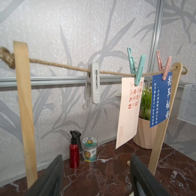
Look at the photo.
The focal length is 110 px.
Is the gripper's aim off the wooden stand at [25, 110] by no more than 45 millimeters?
Nope.

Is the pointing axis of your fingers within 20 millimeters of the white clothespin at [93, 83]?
Nope.

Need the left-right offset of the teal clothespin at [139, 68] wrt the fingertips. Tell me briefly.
It comes to 88 millimeters to the right.

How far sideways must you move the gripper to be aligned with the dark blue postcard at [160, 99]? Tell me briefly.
It comes to 185 millimeters to the right.

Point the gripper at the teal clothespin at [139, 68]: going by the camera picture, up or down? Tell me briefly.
Up.

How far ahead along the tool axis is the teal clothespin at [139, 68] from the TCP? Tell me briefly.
Approx. 161 millimeters.

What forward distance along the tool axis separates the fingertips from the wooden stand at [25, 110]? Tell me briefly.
Still 39 millimeters.

